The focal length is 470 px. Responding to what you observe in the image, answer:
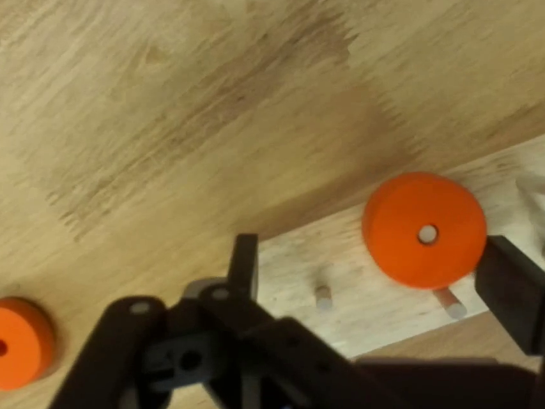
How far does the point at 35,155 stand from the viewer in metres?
0.187

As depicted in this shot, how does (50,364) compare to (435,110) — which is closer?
(435,110)

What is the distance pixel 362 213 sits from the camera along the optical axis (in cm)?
17.8

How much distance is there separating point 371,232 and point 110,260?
4.20 inches

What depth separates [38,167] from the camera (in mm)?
187

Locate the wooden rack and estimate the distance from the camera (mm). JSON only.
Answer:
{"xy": [343, 254], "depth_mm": 180}

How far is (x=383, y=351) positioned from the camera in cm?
18.6

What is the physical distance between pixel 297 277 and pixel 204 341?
0.247 feet

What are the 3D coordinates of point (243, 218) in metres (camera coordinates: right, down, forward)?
(-0.011, 0.006, 0.183)

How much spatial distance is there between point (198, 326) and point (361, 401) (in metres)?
0.051

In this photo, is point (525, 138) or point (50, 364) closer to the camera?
point (525, 138)

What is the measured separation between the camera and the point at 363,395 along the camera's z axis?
0.076 m

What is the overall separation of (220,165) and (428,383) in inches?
4.55

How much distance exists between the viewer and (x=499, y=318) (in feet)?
0.480

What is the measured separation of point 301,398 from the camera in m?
0.080

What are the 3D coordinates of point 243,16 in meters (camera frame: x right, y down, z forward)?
(-0.011, -0.069, 0.172)

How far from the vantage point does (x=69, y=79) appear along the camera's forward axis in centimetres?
18.1

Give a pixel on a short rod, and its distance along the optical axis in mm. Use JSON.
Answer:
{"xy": [324, 296], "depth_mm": 176}
